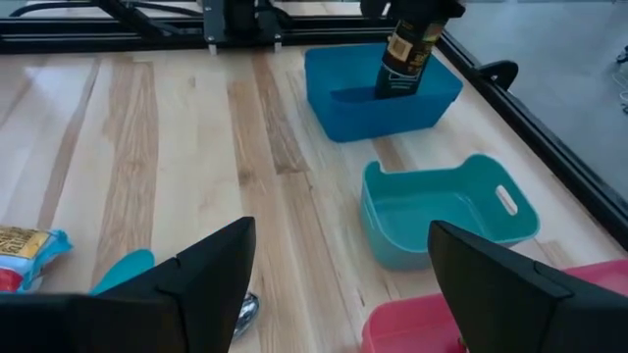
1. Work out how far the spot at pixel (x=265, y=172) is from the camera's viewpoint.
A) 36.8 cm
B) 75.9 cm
A)
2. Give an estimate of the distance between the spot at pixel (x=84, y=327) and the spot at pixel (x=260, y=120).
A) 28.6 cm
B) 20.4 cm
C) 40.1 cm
C)
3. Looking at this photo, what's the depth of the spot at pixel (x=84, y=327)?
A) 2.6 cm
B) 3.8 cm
B)
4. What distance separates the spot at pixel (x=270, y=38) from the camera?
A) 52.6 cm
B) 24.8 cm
A)
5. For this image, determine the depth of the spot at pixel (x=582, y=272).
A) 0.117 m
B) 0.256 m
B)
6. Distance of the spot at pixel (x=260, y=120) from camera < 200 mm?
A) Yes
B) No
B)
